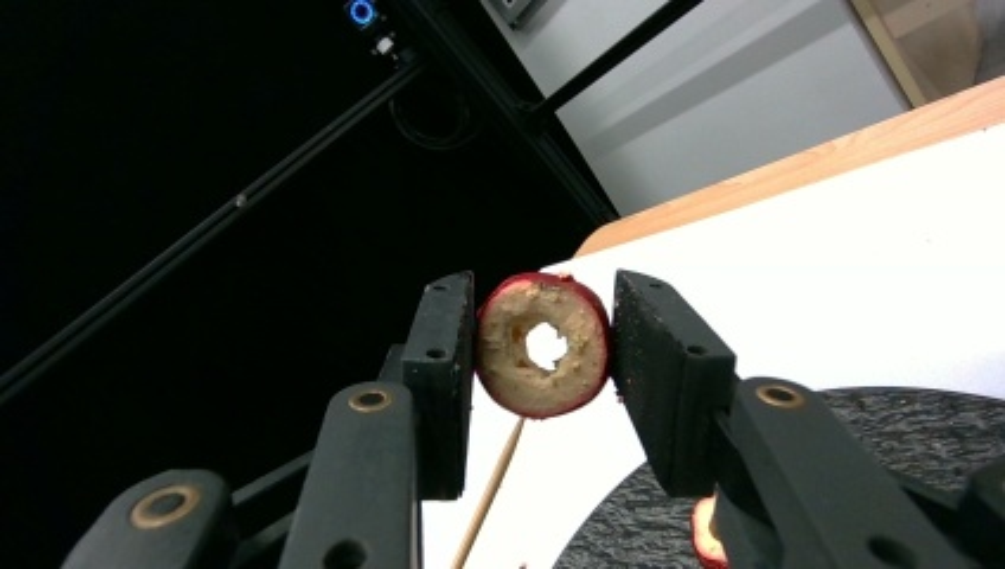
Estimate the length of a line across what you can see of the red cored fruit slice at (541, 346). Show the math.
Real size ≈ 2.4 cm
Opposite edges: (477, 346), (607, 346)
Size in the image = 607 − 477 = 130 px
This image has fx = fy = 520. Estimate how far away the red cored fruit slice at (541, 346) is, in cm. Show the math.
Distance = focal length × real size / size in the image = 520 × 2.4 / 130 = 9.6 cm
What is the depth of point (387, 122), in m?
1.38
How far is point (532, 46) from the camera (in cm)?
161.9
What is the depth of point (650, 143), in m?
1.63
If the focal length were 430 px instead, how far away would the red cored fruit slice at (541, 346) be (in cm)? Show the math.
Distance = focal length × real size / size in the image = 430 × 2.4 / 130 = 7.9 cm
